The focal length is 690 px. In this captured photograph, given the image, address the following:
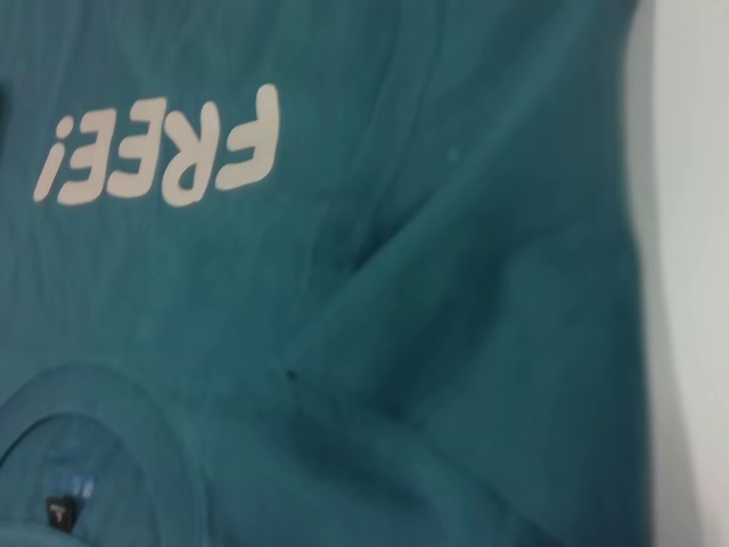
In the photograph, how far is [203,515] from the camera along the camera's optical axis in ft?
0.90

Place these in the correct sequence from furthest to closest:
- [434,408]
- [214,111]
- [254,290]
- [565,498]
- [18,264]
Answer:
1. [18,264]
2. [214,111]
3. [254,290]
4. [434,408]
5. [565,498]

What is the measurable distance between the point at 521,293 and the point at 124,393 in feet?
0.63

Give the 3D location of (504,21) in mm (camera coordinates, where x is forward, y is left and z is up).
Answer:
(258, -49, 95)

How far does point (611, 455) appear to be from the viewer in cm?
20.2

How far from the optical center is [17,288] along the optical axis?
383mm

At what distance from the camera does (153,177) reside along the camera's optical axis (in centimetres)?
34.7

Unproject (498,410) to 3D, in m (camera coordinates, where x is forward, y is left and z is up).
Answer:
(0.221, -0.041, -0.043)

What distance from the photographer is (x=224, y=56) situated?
0.34m

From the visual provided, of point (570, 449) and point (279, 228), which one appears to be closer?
point (570, 449)

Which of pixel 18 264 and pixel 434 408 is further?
pixel 18 264

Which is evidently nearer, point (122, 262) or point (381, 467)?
point (381, 467)

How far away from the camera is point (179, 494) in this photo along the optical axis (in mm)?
284

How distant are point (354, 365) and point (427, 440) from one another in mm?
40

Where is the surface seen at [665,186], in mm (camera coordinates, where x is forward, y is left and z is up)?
(216, -91, 28)

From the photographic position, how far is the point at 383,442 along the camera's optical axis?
0.24 meters

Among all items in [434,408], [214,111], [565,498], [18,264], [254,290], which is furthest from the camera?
[18,264]

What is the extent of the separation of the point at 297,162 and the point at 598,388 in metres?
0.16

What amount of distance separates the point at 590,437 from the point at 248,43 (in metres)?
0.24

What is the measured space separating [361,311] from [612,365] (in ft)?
0.30

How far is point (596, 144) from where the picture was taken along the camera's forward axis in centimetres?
22.8

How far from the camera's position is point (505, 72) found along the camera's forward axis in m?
0.25

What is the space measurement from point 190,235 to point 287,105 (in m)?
0.07
